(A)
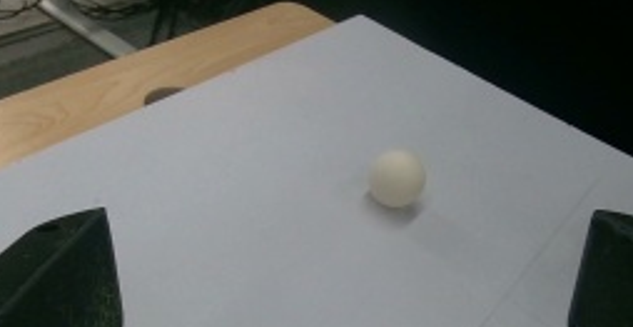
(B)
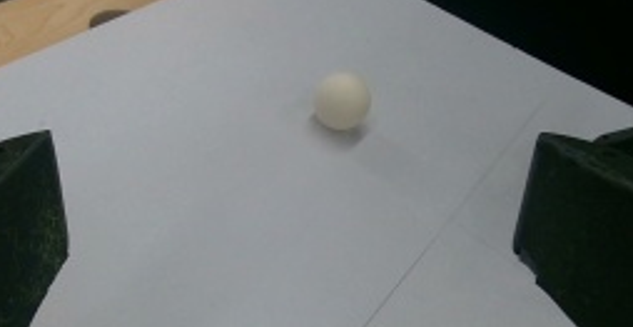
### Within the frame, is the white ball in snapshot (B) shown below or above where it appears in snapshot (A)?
Above

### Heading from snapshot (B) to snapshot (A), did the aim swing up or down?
Up

